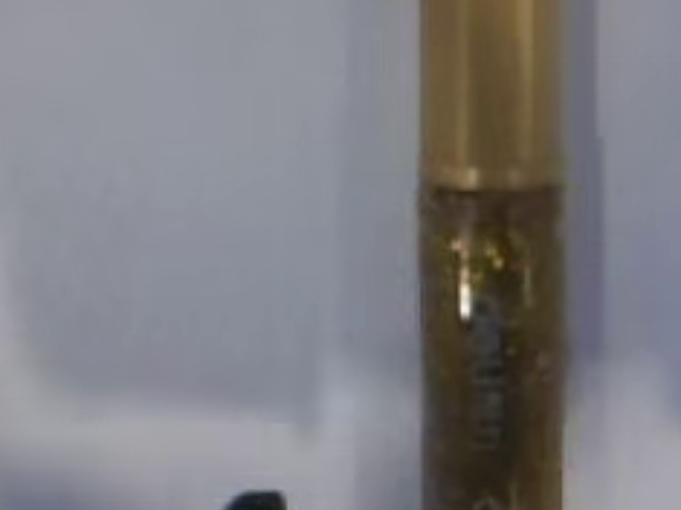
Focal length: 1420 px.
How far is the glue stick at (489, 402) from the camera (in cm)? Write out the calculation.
True size ≈ 1.4 cm
Opposite edges: (424, 402), (563, 402)
Size in the image = 563 - 424 = 139 px
Depth = focal length × true size / size in the image = 1420 × 1.4 / 139 = 14.3 cm
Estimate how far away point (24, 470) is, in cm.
15.6
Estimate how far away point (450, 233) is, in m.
0.13
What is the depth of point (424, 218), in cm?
13.5
